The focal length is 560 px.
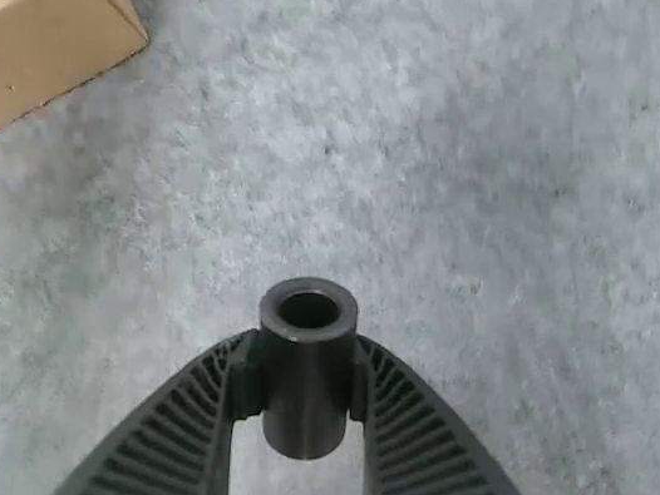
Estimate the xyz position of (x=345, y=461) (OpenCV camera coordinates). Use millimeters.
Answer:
(7, 96, 251)

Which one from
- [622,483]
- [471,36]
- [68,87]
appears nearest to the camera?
[622,483]

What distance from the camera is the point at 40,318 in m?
0.284

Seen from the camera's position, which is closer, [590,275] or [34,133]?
[590,275]

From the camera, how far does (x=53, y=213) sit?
29.2 centimetres

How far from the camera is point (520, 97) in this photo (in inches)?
10.54

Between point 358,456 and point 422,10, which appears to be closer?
point 358,456

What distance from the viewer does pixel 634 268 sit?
248mm

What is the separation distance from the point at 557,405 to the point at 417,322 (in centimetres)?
6.9

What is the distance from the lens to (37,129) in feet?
0.993

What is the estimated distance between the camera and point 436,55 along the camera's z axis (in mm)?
277

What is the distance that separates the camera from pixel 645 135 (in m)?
0.257

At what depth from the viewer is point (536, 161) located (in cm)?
26.2

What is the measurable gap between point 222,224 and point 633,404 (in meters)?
0.201

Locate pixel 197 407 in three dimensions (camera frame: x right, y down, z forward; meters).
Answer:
(-0.024, 0.029, 0.103)

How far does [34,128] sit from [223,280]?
0.134 meters

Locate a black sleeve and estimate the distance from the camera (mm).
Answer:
(308,369), 113 mm

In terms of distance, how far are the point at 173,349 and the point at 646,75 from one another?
0.256m
